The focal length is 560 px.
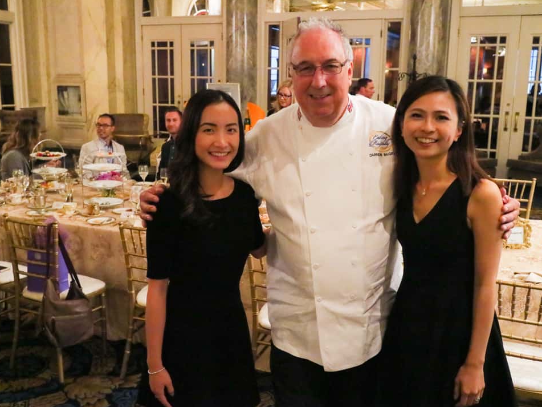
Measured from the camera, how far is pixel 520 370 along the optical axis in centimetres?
231

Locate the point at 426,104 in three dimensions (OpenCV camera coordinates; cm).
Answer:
(42, -27, 151)

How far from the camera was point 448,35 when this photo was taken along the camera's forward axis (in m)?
7.99

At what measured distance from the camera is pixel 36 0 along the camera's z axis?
30.0 feet

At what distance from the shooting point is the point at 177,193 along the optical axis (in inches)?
62.3

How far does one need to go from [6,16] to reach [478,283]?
9541 mm

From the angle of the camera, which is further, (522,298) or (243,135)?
(522,298)

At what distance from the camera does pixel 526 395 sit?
87.6 inches

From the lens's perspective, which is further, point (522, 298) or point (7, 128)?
point (7, 128)

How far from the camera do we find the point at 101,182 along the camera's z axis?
3911 millimetres

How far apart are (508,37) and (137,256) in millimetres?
7054

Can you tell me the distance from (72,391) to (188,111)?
1.92 meters

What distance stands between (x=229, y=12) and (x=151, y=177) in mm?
2842

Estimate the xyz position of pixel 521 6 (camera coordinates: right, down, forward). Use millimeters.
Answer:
(3511, -2753, 7837)

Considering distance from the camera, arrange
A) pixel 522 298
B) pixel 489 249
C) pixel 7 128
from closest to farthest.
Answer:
pixel 489 249
pixel 522 298
pixel 7 128

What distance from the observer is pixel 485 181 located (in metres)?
1.52

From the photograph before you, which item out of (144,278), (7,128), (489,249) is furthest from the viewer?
(7,128)

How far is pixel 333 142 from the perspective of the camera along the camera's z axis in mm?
1660

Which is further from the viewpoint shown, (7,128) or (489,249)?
(7,128)

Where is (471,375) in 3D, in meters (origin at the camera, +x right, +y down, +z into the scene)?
(0.56, 0.48, 1.57)

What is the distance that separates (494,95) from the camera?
8.23 meters

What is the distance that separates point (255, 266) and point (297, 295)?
1.19m

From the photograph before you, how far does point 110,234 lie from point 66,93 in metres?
6.85
